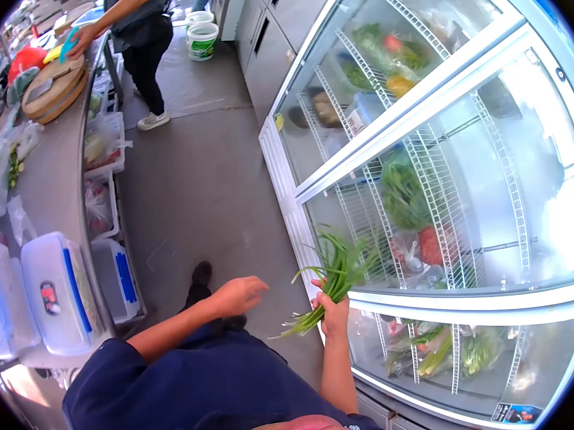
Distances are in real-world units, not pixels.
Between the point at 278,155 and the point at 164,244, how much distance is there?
3.154ft

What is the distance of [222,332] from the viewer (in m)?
0.493

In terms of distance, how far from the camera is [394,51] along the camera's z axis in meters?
0.599

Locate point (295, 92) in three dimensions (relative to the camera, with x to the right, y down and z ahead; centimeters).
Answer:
(5.1, -68.2, 110.0)

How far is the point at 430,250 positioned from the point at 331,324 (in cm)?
64.2

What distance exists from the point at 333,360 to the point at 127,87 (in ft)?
7.646

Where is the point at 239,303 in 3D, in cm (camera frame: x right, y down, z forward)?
(-9.8, 18.6, 43.1)

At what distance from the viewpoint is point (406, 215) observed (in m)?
0.767

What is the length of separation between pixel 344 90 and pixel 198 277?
127.2cm

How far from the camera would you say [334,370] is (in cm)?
41.4

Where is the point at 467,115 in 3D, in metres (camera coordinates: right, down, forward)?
(0.782, -0.418, 0.640)

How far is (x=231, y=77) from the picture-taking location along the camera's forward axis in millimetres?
1776

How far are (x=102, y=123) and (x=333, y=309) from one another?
1423 millimetres

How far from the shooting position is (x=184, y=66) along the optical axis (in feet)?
5.241

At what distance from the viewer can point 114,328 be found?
0.512 meters

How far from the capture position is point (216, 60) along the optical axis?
1.708 meters

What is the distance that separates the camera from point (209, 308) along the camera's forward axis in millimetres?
402

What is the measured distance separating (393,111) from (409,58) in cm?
36.6
